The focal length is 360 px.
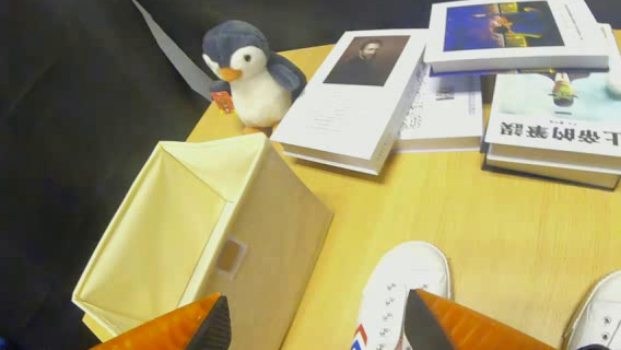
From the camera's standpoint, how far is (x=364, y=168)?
1.447 feet

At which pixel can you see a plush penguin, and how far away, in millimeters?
(253, 72), 522 millimeters

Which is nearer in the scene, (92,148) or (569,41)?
(569,41)

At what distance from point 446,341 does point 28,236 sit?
1116 mm

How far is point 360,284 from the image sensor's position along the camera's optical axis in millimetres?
396

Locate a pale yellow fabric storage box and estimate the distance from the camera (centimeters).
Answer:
(219, 247), 29.4 centimeters

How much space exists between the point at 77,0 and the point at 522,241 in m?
1.246

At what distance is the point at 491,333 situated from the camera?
0.097 metres

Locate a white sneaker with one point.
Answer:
[393,335]

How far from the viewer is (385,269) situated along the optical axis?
33.4 centimetres

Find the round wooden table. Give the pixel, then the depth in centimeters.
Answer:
(590,221), 29.8 centimeters

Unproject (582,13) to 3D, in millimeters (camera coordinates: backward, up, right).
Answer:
(-336, 247, 372)

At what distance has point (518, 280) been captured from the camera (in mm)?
309

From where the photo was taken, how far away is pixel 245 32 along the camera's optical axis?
19.10 inches

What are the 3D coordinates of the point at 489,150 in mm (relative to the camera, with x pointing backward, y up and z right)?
(-365, 30, 199)

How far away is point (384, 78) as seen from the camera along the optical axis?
489mm

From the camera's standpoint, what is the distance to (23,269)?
769mm

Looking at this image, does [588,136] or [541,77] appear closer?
[588,136]

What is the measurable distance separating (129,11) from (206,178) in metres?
0.872

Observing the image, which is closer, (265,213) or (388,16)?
(265,213)

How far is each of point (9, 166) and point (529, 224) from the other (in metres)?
1.146
